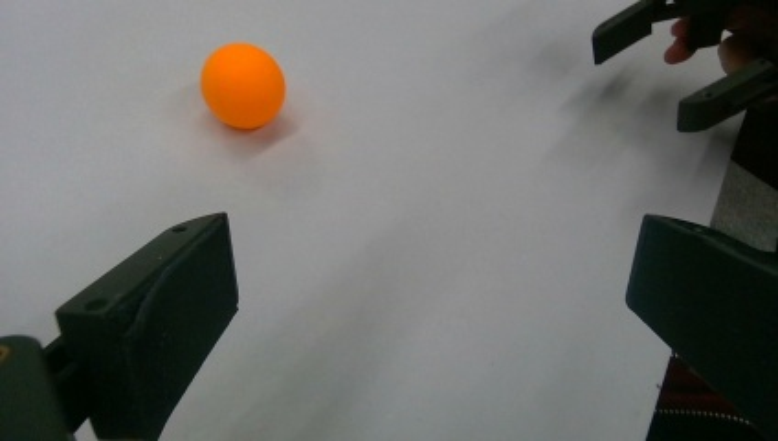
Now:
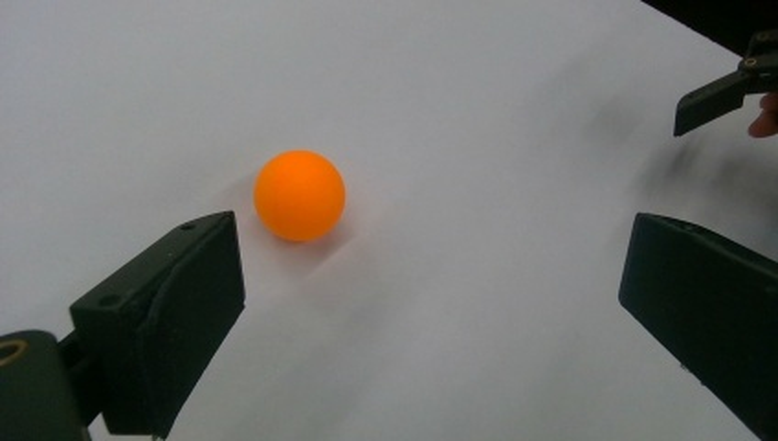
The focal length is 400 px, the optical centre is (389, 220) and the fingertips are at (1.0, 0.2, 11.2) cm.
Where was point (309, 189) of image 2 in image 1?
[252, 80]
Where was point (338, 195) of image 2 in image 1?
[279, 88]
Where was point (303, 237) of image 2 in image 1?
[249, 125]
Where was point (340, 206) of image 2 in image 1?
[281, 98]
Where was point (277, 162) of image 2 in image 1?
[221, 53]
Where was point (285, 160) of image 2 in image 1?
[228, 52]
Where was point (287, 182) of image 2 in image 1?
[231, 73]
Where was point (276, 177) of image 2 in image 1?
[220, 67]
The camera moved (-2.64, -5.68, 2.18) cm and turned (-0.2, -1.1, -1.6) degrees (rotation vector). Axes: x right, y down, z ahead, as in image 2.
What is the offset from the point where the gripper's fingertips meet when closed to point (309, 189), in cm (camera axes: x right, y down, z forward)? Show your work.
Match in image 1: (252, 80)
Lens distortion: small
Corrected for the turn = (252, 80) rotated by (0.2, 1.1, 1.6) degrees = (264, 76)
Parallax in y = 76 - 189 = -113 px
Pixels from centre = 76 - 220 = -144 px
Depth = (focal length · move down - pixels from centre · move ahead) / parallax = (400 · (-5.68) - (-144) · 2.18) / (-113) = (-2272 - (-313.92)) / (-113) = -1958.08 / (-113) = 17.3 cm
Right of the camera = (x - centre x) · depth / focal length = (309 - 389) · 17.3 / 400 = -3.5 cm
Down from the camera = (y - centre y) · depth / focal length = (189 - 220) · 17.3 / 400 = -1.3 cm
From the fingertips = (right, down, depth) - fingertips = (-3.5, -1.3, 17.3) - (1.0, 0.2, 11.2) = (-4.5, -1.5, 6.1) cm
Would the fingertips close on that exact spot? no
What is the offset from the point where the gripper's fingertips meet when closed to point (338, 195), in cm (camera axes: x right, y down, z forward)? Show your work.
Match in image 1: (279, 88)
Lens distortion: small
Corrected for the turn = (279, 88) rotated by (0.2, 1.1, 1.6) degrees = (291, 84)
Parallax in y = 84 - 195 = -111 px
Pixels from centre = 84 - 220 = -136 px
Depth = (focal length · move down - pixels from centre · move ahead) / parallax = (400 · (-5.68) - (-136) · 2.18) / (-111) = (-2272 - (-296.48)) / (-111) = -1975.52 / (-111) = 17.8 cm
Right of the camera = (x - centre x) · depth / focal length = (338 - 389) · 17.8 / 400 = -2.3 cm
Down from the camera = (y - centre y) · depth / focal length = (195 - 220) · 17.8 / 400 = -1.1 cm
From the fingertips = (right, down, depth) - fingertips = (-2.3, -1.1, 17.8) - (1.0, 0.2, 11.2) = (-3.3, -1.3, 6.6) cm
Would the fingertips close on that exact spot? no
